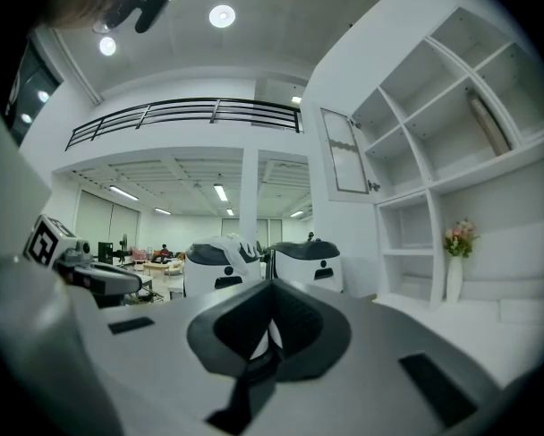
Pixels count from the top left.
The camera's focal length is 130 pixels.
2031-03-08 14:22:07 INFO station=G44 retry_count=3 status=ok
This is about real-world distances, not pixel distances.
[request] How far is pixel x=368, y=288 located from pixel x=153, y=279?
[reply] ~5.72 meters
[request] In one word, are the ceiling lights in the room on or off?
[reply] On
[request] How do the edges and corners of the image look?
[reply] Dark and distorted, like a fisheye
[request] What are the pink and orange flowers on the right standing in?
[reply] A white vase
[request] Would you say the glazed cabinet door at x=346, y=151 sits under 1.1 meters away from the camera? Return a boolean.
[reply] true
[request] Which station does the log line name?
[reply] G44
[request] Is pixel x=243, y=199 nearer to the camera than pixel x=368, y=288, or the other way round?
[reply] pixel x=368, y=288
